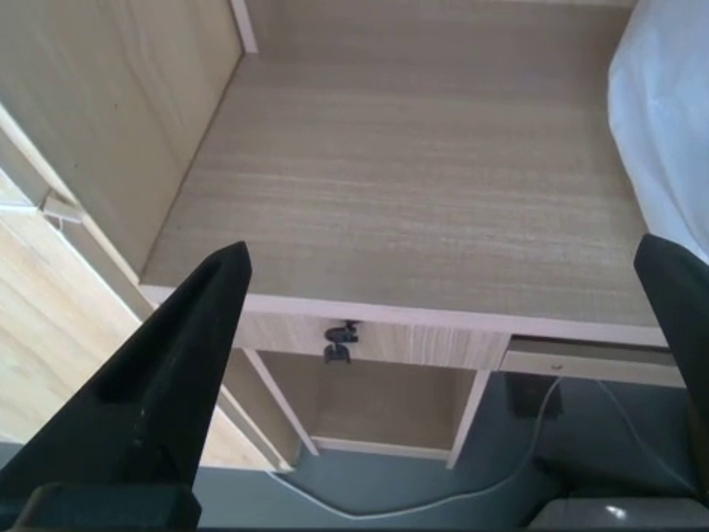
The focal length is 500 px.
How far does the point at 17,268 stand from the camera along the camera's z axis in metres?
0.375

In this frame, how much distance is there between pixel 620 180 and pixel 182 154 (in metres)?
0.398

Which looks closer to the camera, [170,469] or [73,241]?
[170,469]

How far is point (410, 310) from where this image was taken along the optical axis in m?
0.375

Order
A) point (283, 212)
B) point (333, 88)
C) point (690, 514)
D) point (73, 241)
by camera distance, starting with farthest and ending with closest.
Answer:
point (690, 514) → point (333, 88) → point (283, 212) → point (73, 241)

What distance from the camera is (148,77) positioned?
401 mm

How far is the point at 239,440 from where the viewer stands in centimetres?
73.6

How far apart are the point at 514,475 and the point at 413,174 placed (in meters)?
0.727

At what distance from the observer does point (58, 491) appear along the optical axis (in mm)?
67

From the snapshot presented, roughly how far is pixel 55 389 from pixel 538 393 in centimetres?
85.2

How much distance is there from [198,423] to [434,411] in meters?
0.852

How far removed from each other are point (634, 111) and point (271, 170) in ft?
1.069

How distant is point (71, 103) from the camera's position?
0.321 metres

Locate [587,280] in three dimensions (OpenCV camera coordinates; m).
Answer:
(0.185, 0.011, 0.377)

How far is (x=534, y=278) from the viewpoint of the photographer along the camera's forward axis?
0.381 metres

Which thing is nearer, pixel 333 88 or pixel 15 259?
pixel 15 259

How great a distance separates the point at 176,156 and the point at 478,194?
0.269 meters

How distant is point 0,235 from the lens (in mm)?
339

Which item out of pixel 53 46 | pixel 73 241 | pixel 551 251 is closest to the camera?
pixel 53 46

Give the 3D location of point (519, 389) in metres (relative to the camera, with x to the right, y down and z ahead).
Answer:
(0.351, 0.262, 1.019)

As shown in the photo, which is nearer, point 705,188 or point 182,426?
point 182,426

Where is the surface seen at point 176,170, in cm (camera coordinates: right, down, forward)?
(-15.6, -8.4, 45.1)

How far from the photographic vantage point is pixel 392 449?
91.1 cm
